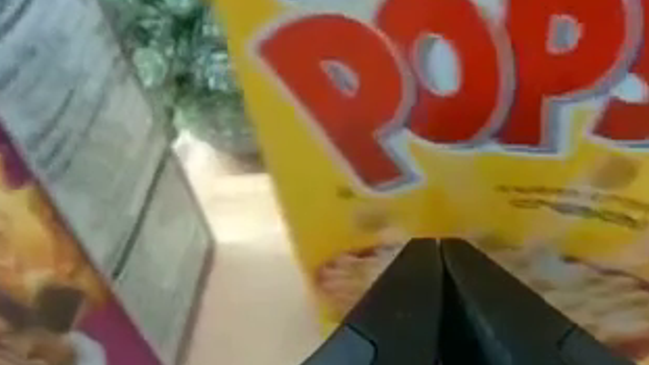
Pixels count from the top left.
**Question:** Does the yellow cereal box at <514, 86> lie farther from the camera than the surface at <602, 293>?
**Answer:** No

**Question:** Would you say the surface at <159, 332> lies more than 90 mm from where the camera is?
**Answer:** Yes

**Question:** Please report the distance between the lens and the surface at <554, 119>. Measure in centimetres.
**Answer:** It's 8.6 cm away.

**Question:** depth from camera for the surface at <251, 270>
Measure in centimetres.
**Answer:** Estimated at 17.0 cm.

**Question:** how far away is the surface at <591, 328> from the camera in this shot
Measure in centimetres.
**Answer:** Depth: 11.6 cm.

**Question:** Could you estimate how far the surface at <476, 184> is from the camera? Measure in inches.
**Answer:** It's 3.8 in away.

